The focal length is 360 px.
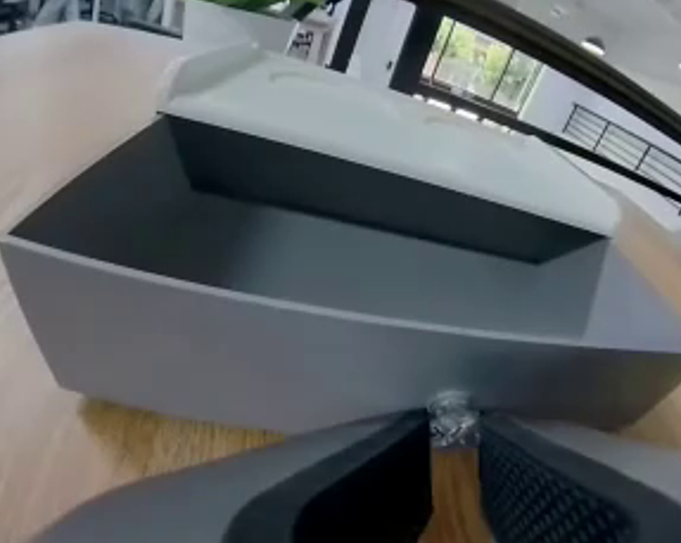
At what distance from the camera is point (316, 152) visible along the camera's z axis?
0.514 feet

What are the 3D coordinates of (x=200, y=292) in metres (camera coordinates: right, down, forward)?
(-0.041, 0.006, 0.107)

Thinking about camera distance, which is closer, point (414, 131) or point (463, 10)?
point (414, 131)

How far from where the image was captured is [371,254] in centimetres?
19.4

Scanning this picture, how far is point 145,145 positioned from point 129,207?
0.032 meters

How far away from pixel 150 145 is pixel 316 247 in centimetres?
8.9

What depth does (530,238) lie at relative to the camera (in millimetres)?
189

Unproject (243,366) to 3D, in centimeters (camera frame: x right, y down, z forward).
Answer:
(-3.2, 3.0, 11.8)

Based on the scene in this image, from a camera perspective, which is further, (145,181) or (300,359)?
(145,181)

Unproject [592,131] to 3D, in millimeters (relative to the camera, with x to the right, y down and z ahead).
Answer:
(4599, -2669, 5275)

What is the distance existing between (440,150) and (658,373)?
15.6cm

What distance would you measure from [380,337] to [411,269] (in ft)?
0.302

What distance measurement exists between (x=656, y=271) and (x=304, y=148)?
433mm

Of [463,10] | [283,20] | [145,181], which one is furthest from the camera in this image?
[463,10]

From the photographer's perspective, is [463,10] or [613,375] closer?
[613,375]

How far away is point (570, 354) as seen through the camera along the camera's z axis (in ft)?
0.351

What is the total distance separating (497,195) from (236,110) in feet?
0.419

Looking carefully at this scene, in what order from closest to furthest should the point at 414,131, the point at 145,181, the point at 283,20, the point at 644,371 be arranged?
the point at 644,371
the point at 145,181
the point at 414,131
the point at 283,20

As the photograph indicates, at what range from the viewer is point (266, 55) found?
243mm

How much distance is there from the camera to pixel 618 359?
0.346 feet

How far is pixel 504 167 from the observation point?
0.637ft

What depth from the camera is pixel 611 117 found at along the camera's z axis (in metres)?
5.014

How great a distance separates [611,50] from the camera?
15.317 feet
